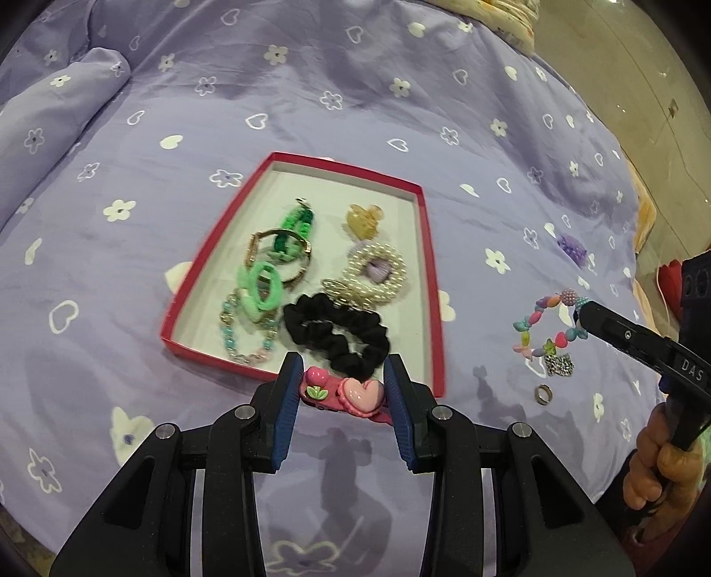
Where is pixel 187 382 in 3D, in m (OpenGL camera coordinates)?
(-0.113, -0.066, -0.170)

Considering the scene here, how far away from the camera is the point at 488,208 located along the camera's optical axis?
1.298ft

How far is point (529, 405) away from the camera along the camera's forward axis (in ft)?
0.681

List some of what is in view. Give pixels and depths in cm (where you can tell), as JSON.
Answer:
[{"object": "red tray", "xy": [433, 284], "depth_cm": 25.2}, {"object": "silver chain", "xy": [560, 364]}, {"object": "pink hair clip", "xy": [351, 393], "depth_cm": 10.8}, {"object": "pearl scrunchie", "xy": [377, 270], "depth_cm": 26.1}, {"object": "small ring", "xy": [544, 394]}, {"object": "bracelet", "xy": [535, 317]}]

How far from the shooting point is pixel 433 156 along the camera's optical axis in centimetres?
42.7

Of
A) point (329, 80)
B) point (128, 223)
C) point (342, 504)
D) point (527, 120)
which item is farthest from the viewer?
point (527, 120)

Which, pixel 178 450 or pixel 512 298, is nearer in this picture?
pixel 178 450

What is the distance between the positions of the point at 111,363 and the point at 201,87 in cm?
47.8

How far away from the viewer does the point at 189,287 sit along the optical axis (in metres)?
0.201

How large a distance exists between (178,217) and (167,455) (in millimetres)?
268

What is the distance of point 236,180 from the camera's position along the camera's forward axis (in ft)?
0.997

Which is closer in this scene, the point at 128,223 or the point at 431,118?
the point at 128,223

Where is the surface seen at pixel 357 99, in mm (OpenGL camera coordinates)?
(25, 354, -414)

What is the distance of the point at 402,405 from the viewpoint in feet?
0.284

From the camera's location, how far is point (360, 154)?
15.34 inches

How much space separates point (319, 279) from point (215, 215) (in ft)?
0.445

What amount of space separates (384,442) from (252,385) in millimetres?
103

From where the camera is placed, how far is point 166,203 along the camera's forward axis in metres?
0.257
